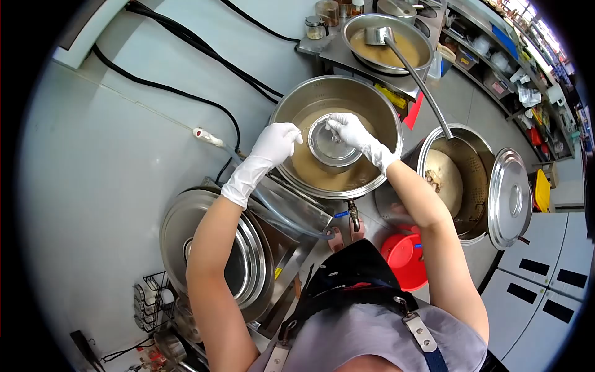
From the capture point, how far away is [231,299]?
0.256 meters

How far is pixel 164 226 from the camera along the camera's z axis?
1.646 feet

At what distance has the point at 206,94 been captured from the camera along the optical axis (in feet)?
1.555

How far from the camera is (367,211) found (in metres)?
1.314

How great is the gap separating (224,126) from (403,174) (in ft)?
1.979

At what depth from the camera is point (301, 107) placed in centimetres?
69.6

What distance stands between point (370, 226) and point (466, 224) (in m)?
0.736

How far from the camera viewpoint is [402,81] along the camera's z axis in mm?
568

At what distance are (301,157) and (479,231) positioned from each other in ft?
2.882

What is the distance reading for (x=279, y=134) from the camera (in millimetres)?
318

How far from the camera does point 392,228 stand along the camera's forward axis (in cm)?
128.5

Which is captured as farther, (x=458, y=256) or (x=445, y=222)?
(x=445, y=222)

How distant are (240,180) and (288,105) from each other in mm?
460

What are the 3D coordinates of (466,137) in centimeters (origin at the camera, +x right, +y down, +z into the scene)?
(64.6, -23.8, 55.4)

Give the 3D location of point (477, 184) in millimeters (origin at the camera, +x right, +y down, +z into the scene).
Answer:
(762, -51, 610)

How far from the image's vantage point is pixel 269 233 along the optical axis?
613mm

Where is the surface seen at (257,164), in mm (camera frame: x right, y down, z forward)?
(-83, -51, 296)

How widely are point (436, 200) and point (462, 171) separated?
2.251 feet

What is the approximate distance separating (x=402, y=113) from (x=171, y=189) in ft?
3.165
